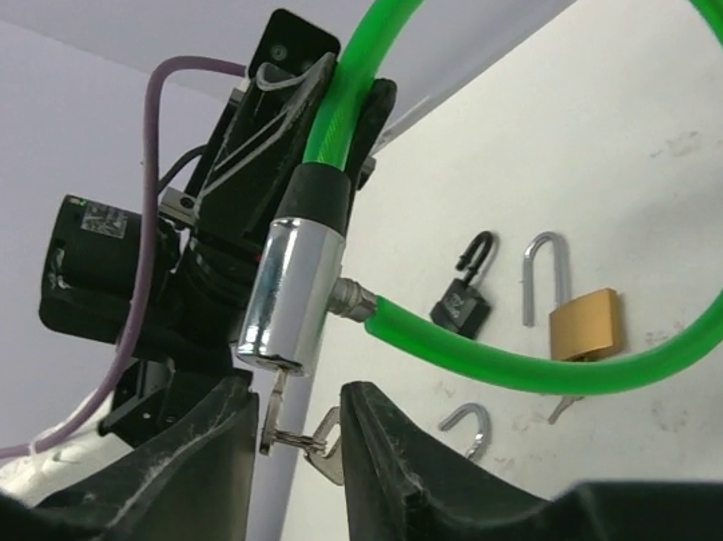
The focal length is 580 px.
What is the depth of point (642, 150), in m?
0.429
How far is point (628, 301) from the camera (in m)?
0.405
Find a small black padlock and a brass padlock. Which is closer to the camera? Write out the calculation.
Small black padlock: pixel (460, 313), depth ≈ 55.1 cm
Brass padlock: pixel (586, 322), depth ≈ 41.7 cm
Depths: 41.7 < 55.1
Closer to the camera: brass padlock
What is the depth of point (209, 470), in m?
0.088
